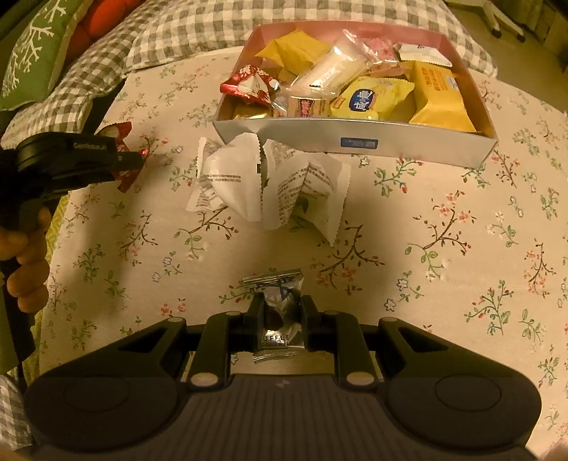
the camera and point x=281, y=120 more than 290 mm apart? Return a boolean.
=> False
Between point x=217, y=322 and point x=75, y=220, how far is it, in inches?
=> 12.0 in
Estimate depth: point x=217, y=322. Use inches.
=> 3.5 in
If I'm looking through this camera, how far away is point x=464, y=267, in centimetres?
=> 17.6 cm
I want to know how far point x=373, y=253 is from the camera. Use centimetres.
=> 19.4 cm
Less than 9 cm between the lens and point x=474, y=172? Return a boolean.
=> False
